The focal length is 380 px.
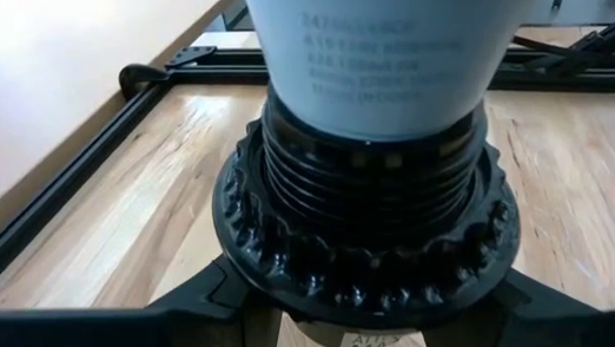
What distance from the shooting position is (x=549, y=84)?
43.6cm

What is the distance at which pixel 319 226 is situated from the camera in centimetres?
6.7

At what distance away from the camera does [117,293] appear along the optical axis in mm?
307

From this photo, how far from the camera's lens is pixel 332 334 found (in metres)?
0.073

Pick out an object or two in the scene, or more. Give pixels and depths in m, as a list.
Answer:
- black socket (366, 226): 0.064 m

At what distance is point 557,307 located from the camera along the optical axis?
5.9 centimetres

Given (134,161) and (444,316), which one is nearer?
(444,316)

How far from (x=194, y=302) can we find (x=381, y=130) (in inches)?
1.55

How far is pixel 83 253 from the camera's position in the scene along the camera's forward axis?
0.343 meters

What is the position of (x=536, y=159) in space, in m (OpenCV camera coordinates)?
(0.221, -0.013, 0.364)

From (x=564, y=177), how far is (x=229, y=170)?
36.1 cm

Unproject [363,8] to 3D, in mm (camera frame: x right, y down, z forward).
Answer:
(7, -20, 45)

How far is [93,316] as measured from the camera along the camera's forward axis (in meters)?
0.036

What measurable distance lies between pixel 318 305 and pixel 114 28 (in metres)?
0.854

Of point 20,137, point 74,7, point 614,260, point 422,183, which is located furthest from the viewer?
point 74,7

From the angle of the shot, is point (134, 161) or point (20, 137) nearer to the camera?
point (134, 161)

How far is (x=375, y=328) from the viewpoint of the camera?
0.065 metres

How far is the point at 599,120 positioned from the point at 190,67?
51.6 centimetres
